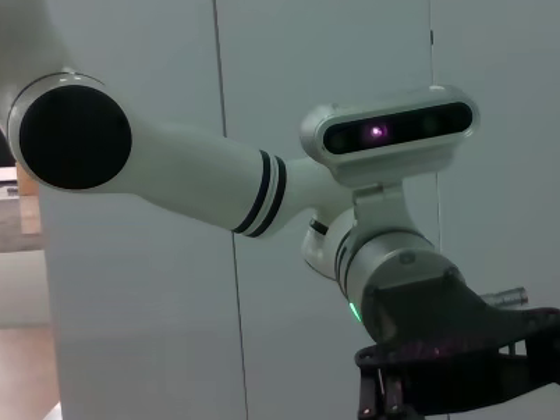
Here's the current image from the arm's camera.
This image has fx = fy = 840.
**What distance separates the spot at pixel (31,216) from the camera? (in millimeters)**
roughly 4815 mm

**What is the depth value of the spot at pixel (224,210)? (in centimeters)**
roughly 55.2 cm

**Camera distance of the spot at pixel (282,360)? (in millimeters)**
roughly 1307 mm

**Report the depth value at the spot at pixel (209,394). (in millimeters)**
roughly 1341 mm

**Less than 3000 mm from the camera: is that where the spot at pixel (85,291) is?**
yes

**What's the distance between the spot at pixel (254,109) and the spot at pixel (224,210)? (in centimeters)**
roughly 66.3 cm

